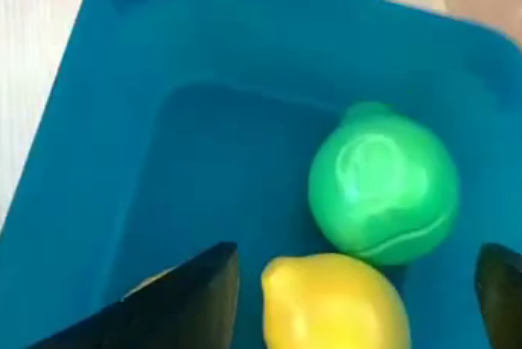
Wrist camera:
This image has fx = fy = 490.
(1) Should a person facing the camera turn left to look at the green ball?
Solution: yes
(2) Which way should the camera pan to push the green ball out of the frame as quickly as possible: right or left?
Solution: left
